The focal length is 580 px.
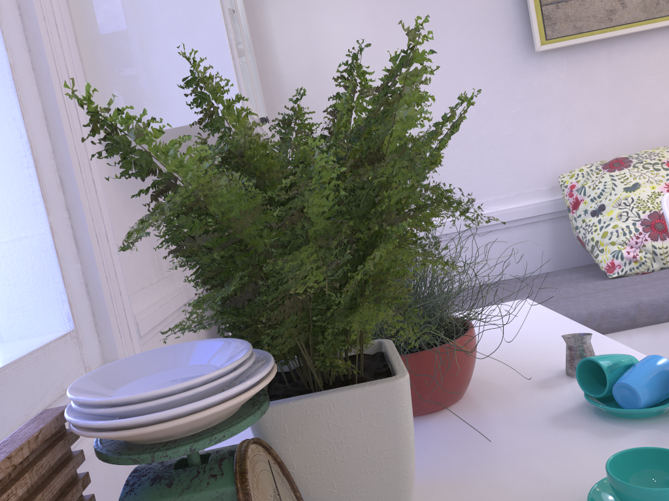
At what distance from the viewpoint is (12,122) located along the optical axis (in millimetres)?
1213

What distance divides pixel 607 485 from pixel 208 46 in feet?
4.43

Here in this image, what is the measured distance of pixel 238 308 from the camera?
1.84 feet

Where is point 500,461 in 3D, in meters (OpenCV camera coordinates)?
(0.20, 0.26, 0.71)

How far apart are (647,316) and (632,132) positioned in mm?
1063

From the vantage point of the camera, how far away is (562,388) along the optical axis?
2.91ft

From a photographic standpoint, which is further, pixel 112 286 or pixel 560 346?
pixel 112 286

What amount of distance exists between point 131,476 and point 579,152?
8.03ft

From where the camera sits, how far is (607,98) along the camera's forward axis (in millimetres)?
2486

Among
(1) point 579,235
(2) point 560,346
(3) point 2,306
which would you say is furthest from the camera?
(1) point 579,235

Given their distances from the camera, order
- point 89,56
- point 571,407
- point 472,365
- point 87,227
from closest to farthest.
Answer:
point 571,407
point 472,365
point 87,227
point 89,56

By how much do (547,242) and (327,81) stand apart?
3.87ft

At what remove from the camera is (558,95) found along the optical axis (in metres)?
2.48

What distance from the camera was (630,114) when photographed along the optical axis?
2.49 m

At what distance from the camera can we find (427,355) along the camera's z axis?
849 mm

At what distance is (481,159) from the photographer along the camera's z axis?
250cm

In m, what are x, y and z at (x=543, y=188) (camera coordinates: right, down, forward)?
(0.91, -0.27, 2.52)

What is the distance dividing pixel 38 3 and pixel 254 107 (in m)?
0.66

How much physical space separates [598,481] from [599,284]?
1.59 meters

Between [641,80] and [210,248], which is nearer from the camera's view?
[210,248]

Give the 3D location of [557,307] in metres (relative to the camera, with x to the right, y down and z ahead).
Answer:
(0.72, 0.19, 1.88)

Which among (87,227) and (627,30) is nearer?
(87,227)

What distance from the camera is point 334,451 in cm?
56
